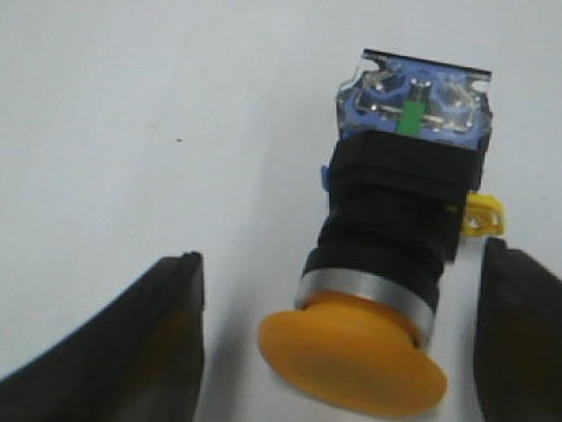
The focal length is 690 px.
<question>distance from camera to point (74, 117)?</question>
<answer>8.0in</answer>
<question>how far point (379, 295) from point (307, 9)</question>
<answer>4.5in</answer>
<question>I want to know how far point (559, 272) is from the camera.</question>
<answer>6.4in</answer>
